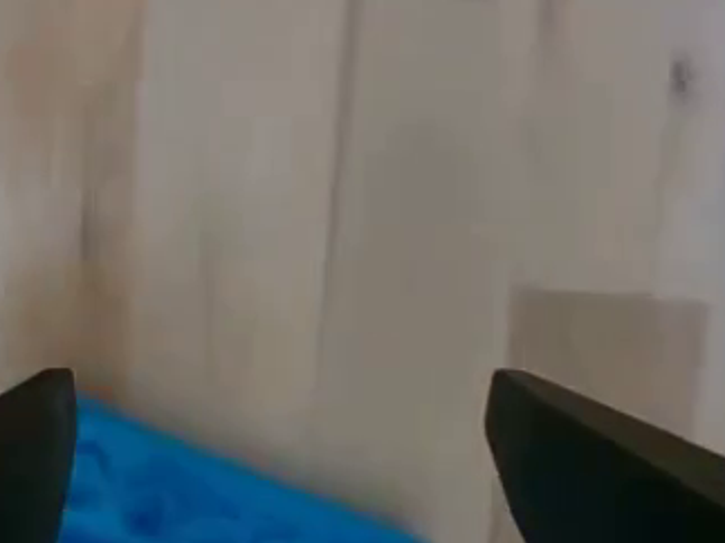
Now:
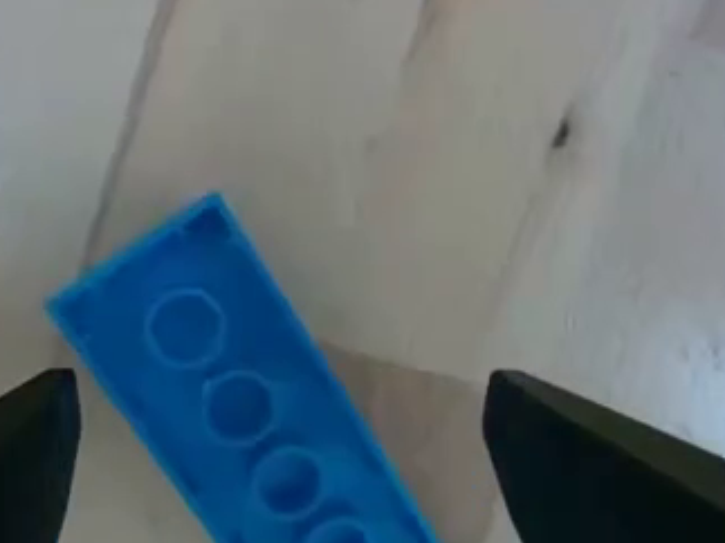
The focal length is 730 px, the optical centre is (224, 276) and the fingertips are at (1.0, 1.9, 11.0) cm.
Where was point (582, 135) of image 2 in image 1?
[696, 76]
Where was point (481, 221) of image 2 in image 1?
[628, 163]
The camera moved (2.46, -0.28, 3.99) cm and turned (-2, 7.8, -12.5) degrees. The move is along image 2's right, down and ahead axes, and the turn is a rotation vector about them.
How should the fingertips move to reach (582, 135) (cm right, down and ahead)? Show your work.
Match in image 1: (696, 76)
Lens distortion: small
Corrected for the turn = (696, 76) rotated by (2, -7.8, 12.5) degrees = (601, 155)
Parallax in y = 155 - 135 = 20 px
Pixels from centre = 155 - 276 = -121 px
Depth = (focal length * move down - pixels from centre * move ahead) / parallax = (730 * (-0.28) - (-121) * 3.99) / 20 = (-204.4 - (-482.79)) / 20 = 278.39 / 20 = 13.9 cm
Right of the camera = (x - centre x) * depth / focal length = (582 - 224) * 13.9 / 730 = 6.8 cm
Down from the camera = (y - centre y) * depth / focal length = (135 - 276) * 13.9 / 730 = -2.7 cm
From the fingertips = (right, down, depth) - fingertips = (6.8, -2.7, 13.9) - (1.0, 1.9, 11.0) = (5.8, -4.6, 2.9) cm
Between the fingers? no
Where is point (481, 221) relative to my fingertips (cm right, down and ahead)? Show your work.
Match in image 1: (628, 163)
Lens distortion: small
Corrected for the turn = (628, 163) rotated by (2, -7.8, 12.5) degrees = (525, 220)
Parallax in x = 525 - 481 = 44 px
Pixels from centre = 525 - 224 = 301 px
Depth = (focal length * move right - pixels from centre * move ahead) / parallax = (730 * 2.46 - 301 * 3.99) / 44 = (1795.8 - 1200.99) / 44 = 594.81 / 44 = 13.5 cm
Right of the camera = (x - centre x) * depth / focal length = (481 - 224) * 13.5 / 730 = 4.8 cm
Down from the camera = (y - centre y) * depth / focal length = (221 - 276) * 13.5 / 730 = -1.0 cm
From the fingertips = (right, down, depth) - fingertips = (4.8, -1.0, 13.5) - (1.0, 1.9, 11.0) = (3.8, -2.9, 2.5) cm
Between the fingers? no
